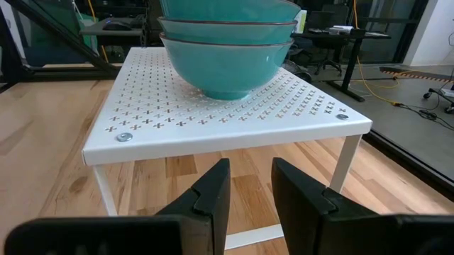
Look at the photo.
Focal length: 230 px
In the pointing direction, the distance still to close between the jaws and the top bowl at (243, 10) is 7 centimetres.
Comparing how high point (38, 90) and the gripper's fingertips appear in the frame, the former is higher.
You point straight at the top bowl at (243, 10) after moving 0 centimetres left and 8 centimetres up.
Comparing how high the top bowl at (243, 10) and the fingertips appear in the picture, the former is higher.
